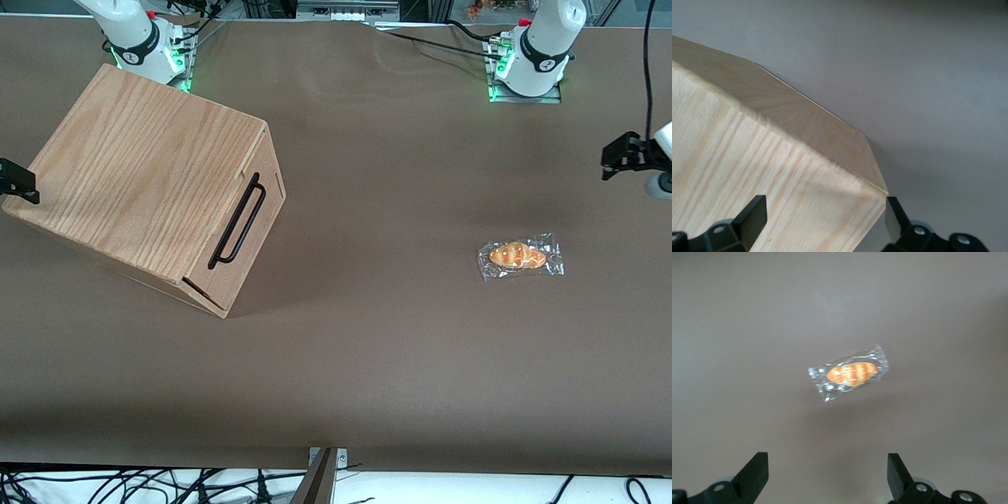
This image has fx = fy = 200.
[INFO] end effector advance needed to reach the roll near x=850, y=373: 0.377 m.
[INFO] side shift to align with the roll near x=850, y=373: Right 0.037 m.
